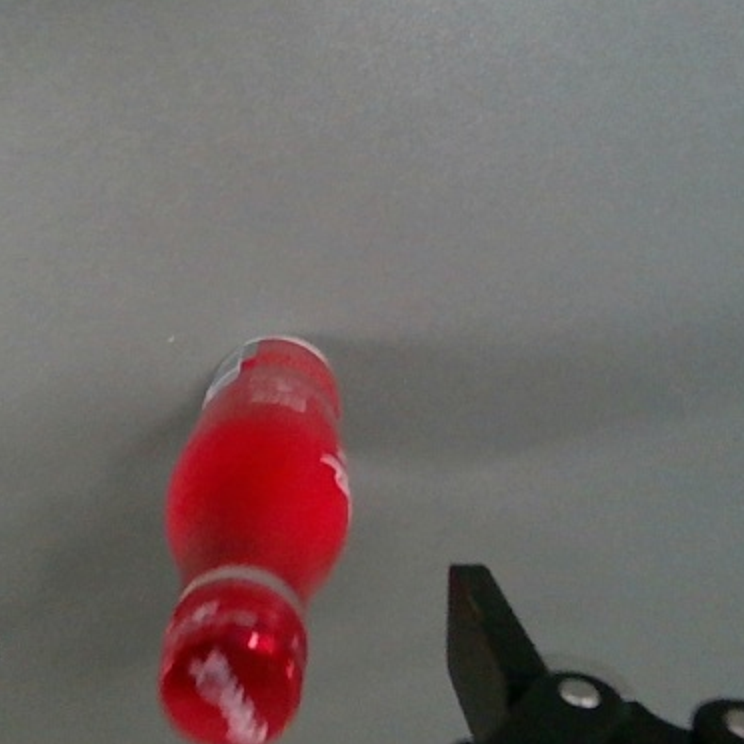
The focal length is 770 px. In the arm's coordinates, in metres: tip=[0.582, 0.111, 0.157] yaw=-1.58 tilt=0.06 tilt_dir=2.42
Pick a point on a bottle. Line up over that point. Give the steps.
Bottle: at (259, 495)
Where the gripper would land: (212, 579)
Error right in the picture ≈ 0.008 m
Error up in the picture ≈ 0.005 m
Picture right, in the arm's axes = (cos(yaw), sin(yaw)) = (cos(-1.58), sin(-1.58)) = (-0.009, -1.000)
Picture up, in the arm's axes = (-sin(yaw), cos(yaw)) = (1.000, -0.009)
Move = error right × picture right + error up × picture up = 0.008 × (-0.009, -1.000) + 0.005 × (1.000, -0.009) = (0.005, -0.008) m
New position = tip + move = (0.582, 0.111) + (0.005, -0.008) = (0.587, 0.103) m
Distance to move = √(0.005² + (-0.008)²) = 0.009 m
Already lined up (within 0.02 m)? 0.009 < 0.02, so yes
